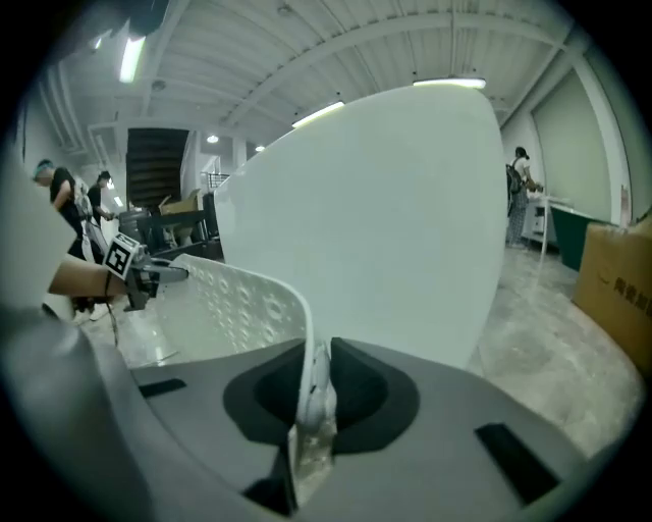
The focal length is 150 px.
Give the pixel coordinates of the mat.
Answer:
(310,392)

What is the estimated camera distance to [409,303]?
7.61 inches

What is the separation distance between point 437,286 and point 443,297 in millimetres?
17

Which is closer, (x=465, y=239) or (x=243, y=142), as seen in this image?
(x=465, y=239)

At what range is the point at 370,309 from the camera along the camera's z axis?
0.230 meters

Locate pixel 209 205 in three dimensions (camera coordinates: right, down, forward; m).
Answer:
(-2.429, -1.148, 2.544)

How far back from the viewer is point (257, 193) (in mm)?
302

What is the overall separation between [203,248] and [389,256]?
3.313 meters

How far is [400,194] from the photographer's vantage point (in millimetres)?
161

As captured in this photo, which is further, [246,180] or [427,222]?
[246,180]

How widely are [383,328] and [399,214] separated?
0.173m

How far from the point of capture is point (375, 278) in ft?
0.692

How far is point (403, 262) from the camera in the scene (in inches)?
7.20

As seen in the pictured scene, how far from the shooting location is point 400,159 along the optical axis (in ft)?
0.486

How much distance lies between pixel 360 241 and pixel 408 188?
0.091 metres

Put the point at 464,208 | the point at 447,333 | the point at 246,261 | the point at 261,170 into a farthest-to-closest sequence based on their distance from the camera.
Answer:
the point at 246,261, the point at 261,170, the point at 447,333, the point at 464,208

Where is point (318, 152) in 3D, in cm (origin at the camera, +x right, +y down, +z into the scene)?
(-1.6, -16.2, 19.9)

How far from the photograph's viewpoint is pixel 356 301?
0.240 metres
